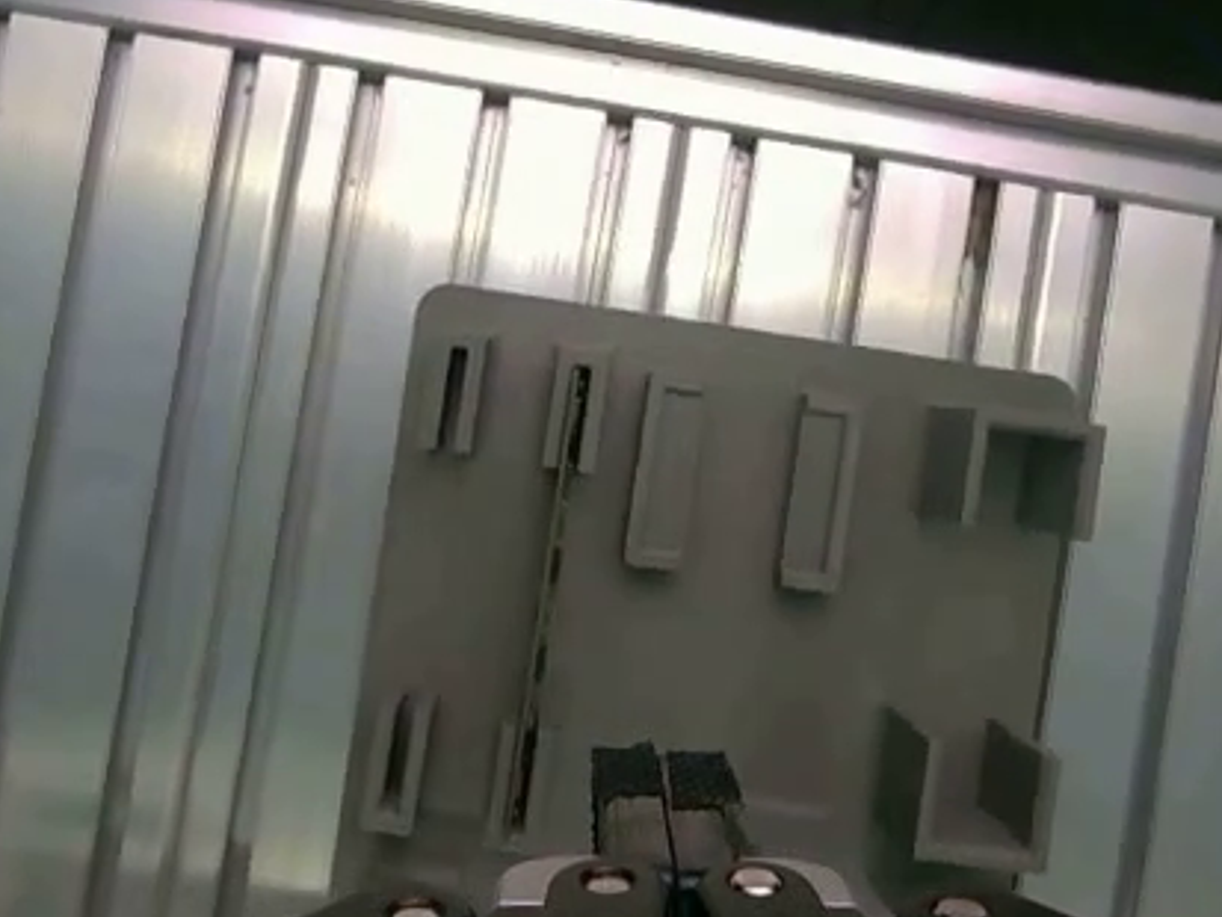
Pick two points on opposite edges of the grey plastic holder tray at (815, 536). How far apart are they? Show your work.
Actual size ≈ 20.7 cm
Edge pixels: (379, 582), (1044, 675)
Apparent size = √((1044 - 379)² + (675 - 582)²) = 671 px
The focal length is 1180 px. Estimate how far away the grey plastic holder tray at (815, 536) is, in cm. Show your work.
Distance = focal length · actual size / apparent size = 1180 · 20.7 / 671 = 36.4 cm
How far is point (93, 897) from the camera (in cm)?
35.9
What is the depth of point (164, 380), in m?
0.364
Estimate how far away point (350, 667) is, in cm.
36.2
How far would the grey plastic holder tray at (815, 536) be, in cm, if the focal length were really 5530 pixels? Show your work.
Distance = focal length · actual size / apparent size = 5530 · 20.7 / 671 = 170.6 cm
